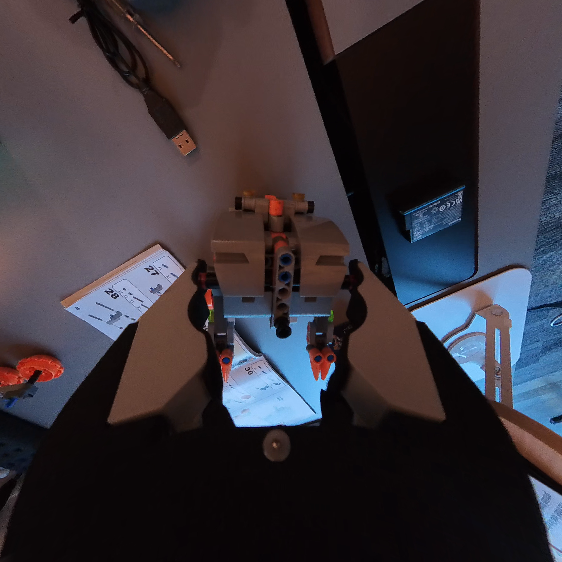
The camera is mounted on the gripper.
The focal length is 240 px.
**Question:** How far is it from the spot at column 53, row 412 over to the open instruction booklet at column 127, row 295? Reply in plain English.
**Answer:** Looks like 24.5 centimetres.

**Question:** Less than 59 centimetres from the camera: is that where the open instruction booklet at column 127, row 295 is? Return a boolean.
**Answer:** True

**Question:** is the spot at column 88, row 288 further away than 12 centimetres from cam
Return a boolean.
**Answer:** True

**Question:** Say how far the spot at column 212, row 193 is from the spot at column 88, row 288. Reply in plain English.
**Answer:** It comes to 15.7 centimetres.

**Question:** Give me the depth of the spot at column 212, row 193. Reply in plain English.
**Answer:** It's roughly 19.8 centimetres from the lens.

